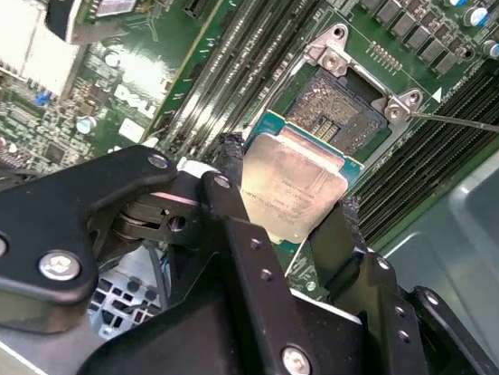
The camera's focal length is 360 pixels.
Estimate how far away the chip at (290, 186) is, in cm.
15.0
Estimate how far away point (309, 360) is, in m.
0.063
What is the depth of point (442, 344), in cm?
9.9
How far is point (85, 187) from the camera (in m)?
0.080
